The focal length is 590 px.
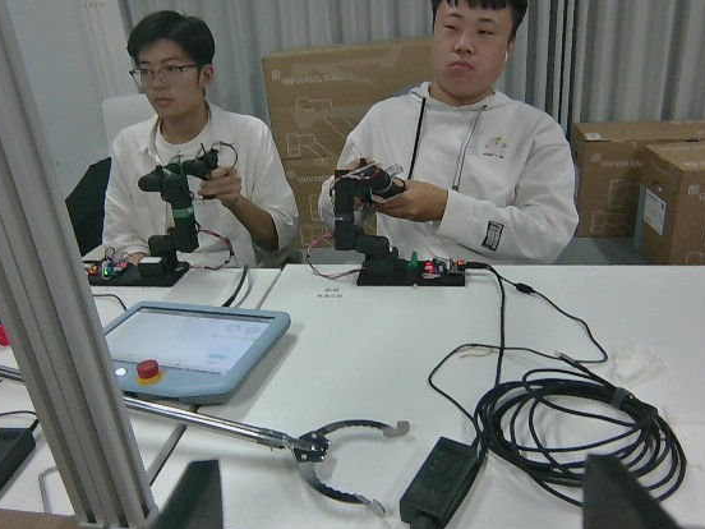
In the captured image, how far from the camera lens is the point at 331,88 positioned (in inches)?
107.02

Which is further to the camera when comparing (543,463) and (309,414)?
(309,414)

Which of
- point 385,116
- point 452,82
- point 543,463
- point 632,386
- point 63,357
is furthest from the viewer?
point 385,116

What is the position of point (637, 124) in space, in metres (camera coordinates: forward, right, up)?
(2.892, 1.399, 0.686)

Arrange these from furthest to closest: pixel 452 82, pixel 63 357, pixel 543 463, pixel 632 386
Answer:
pixel 452 82 → pixel 632 386 → pixel 543 463 → pixel 63 357

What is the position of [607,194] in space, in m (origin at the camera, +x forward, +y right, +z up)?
(2.762, 1.189, 0.325)

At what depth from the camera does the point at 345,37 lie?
3049 millimetres

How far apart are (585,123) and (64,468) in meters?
2.998

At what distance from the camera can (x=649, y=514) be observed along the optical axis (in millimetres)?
115

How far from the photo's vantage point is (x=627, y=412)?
2.366ft

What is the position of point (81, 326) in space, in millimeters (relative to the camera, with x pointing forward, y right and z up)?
(428, -195, -44)

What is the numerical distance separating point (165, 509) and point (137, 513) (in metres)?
0.436

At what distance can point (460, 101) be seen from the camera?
1.346 meters

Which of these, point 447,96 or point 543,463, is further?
point 447,96

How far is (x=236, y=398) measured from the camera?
32.33 inches

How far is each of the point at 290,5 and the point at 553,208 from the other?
224.5cm

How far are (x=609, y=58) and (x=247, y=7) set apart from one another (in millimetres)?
1847

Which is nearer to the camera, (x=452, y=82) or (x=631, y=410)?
(x=631, y=410)

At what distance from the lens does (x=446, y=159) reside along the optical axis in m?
1.328

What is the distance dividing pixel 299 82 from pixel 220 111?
1311mm

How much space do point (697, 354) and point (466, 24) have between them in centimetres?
76.8

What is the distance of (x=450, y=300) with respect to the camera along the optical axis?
3.321ft

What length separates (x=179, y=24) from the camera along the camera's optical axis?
1.302 metres
